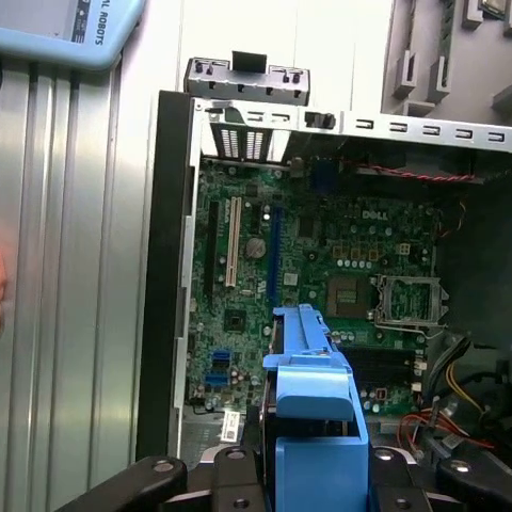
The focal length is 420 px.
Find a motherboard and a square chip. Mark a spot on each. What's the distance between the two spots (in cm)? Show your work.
Motherboard: at (286, 237), depth: about 41.8 cm
Square chip: at (348, 301), depth: about 42.2 cm
Offset in the image plane: about 8.9 cm
Depth offset = 42.2 - 41.8 = 0.4 cm
Total distance = sqrt(offset in the image plane^2 + depth offset^2) = sqrt(8.9^2 + 0.4^2) = 8.9 cm
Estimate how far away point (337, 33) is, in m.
0.438
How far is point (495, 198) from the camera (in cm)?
34.0
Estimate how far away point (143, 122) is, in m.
0.423
